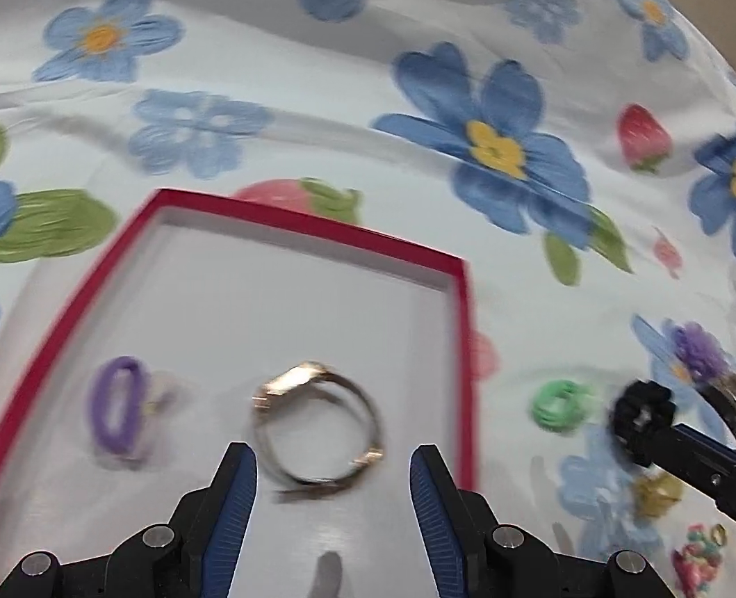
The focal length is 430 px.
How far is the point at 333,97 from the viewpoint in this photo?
15.13 inches

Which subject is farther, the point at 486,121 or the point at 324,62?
the point at 486,121

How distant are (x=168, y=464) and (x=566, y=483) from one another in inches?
8.81

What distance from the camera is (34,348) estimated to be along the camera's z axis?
17.9 cm

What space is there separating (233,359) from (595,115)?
0.558m

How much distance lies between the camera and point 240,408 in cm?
19.9

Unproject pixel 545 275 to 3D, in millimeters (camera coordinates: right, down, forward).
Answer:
(152, -23, 346)

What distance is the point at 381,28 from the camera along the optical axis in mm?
386

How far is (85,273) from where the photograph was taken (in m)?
0.224

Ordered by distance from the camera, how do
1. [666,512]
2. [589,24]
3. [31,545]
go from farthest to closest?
[589,24], [666,512], [31,545]

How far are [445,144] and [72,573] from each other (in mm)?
437

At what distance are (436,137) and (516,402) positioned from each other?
0.281 metres

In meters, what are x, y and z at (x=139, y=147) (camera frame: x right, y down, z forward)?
(-0.174, -0.124, 0.287)

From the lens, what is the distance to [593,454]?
246 mm

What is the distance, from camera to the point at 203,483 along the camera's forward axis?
169 mm

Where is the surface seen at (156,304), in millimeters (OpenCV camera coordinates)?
(-119, 1, 222)

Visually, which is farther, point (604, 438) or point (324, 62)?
point (324, 62)

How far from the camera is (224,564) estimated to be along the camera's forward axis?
7.0cm

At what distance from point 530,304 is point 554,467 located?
12.9cm

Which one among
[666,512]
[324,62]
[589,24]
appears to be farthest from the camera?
[589,24]

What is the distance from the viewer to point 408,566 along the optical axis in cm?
16.7

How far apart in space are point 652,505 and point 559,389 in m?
0.111

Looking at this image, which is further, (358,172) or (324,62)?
(324,62)
